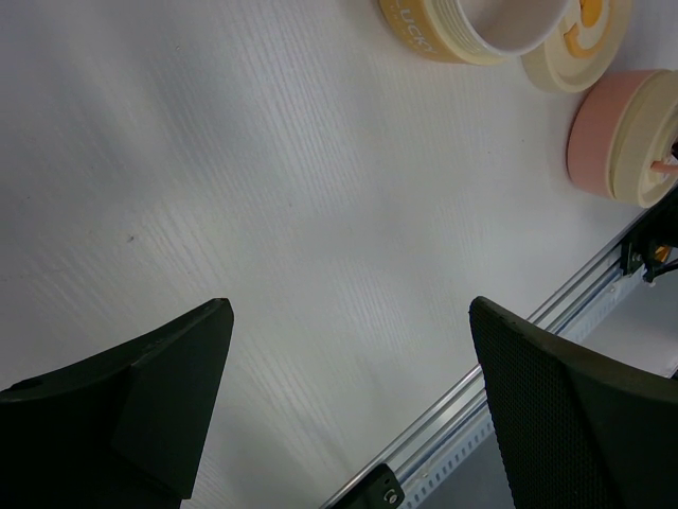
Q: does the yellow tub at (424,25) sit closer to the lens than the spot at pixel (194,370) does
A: no
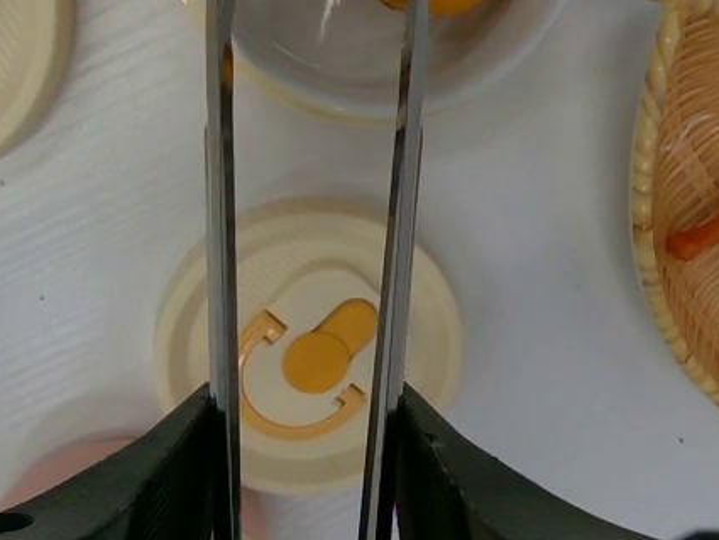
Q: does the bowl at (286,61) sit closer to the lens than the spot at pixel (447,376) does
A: yes
